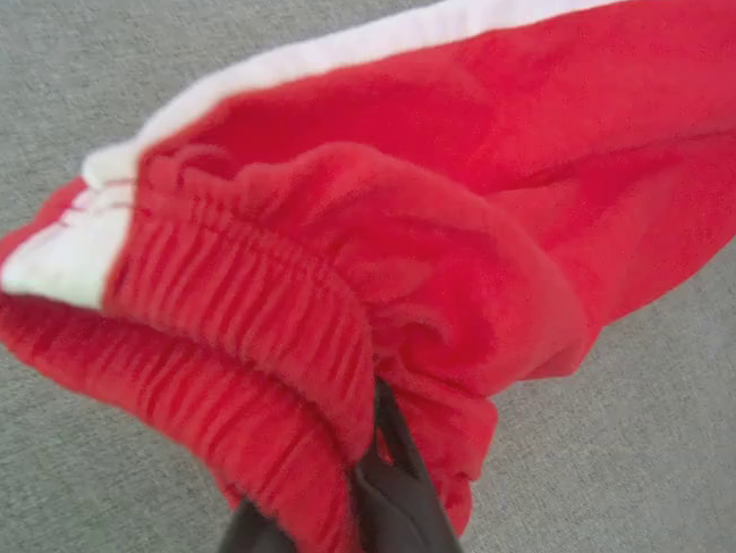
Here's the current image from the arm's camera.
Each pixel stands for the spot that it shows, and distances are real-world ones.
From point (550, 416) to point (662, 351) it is 80 mm.
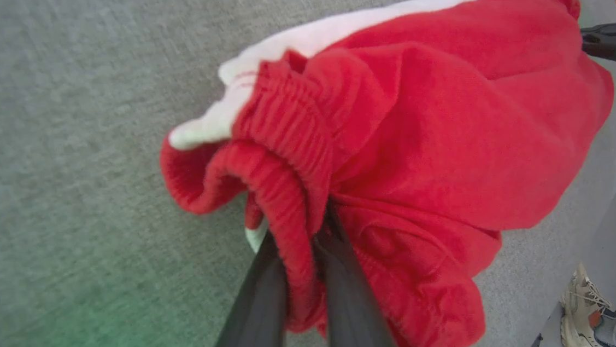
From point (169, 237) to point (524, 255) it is 184 mm.
